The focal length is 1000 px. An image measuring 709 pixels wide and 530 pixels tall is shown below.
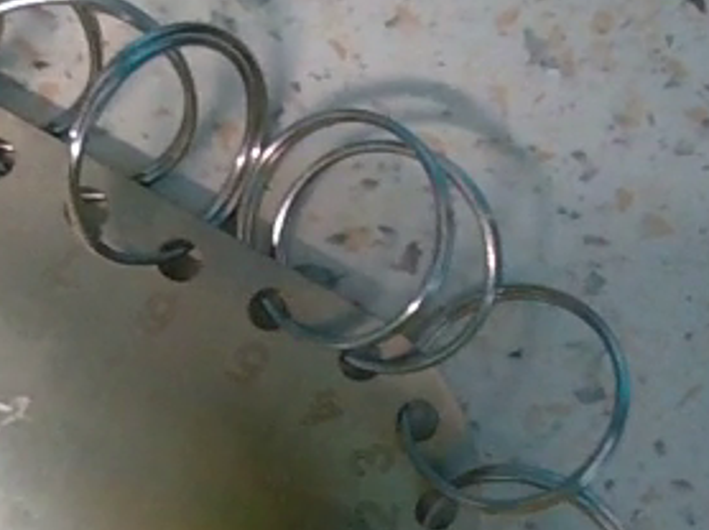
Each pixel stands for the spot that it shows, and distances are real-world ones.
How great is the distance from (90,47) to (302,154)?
0.91 inches

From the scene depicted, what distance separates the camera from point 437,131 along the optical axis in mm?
103

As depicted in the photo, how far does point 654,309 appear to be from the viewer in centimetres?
10.6

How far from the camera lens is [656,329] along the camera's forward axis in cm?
10.7

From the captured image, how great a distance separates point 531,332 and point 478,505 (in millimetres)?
19

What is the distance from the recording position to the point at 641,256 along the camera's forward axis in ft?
0.35

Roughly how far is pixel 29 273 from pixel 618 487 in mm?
65

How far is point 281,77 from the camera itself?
3.95 inches

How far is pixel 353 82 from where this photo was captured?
10.1 centimetres

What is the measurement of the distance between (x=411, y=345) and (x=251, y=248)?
19 millimetres

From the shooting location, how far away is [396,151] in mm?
102

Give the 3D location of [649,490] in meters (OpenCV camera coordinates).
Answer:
(0.031, 0.024, 0.107)

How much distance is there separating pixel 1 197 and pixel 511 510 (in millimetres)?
60

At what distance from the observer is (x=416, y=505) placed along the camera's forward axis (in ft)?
0.33

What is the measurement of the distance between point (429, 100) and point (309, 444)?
0.04 metres

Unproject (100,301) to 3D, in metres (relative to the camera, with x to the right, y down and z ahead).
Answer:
(-0.024, 0.004, 0.095)

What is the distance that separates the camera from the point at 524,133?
104mm

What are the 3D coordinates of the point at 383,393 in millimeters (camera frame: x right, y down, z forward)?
(3, 13, 99)
